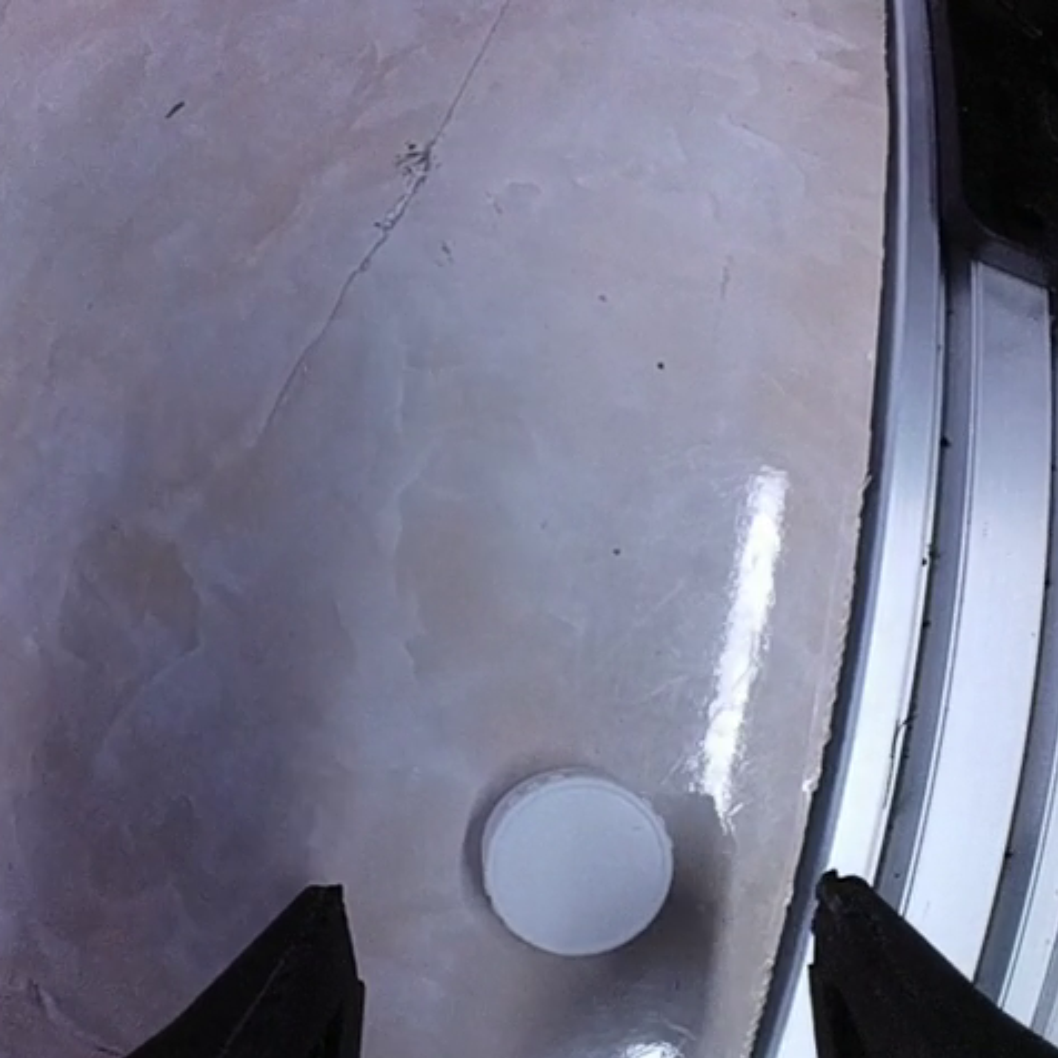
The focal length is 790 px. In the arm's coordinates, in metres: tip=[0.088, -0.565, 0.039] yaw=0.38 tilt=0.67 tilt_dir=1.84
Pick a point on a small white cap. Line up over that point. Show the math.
Small white cap: pixel (579, 865)
Going straight down, the gripper lands at: (569, 880)
Offset right in the image ≈ 0.002 m
Offset up in the image ≈ 0.002 m
Image right, in the arm's axes = (cos(yaw), sin(yaw)) = (cos(0.38), sin(0.38)) = (0.929, 0.371)
Image up, in the arm's axes = (-sin(yaw), cos(yaw)) = (-0.371, 0.929)
Move = offset right × image right + offset up × image up = 0.002 × (0.929, 0.371) + 0.002 × (-0.371, 0.929) = (0.001, 0.003) m
New position = tip + move = (0.088, -0.565) + (0.001, 0.003) = (0.089, -0.562) m
Length of the move = √(0.001² + 0.003²) = 0.003 m
Lined up before moving (within 0.02 m)? 0.003 < 0.02, so yes
